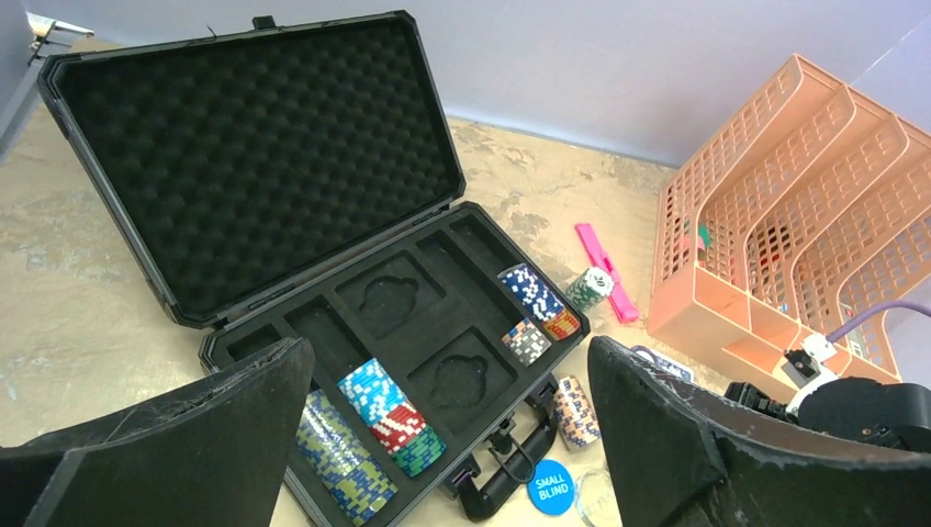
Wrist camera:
> What is the current distance between the fingertips and the case seen at 260,139?
35.6 cm
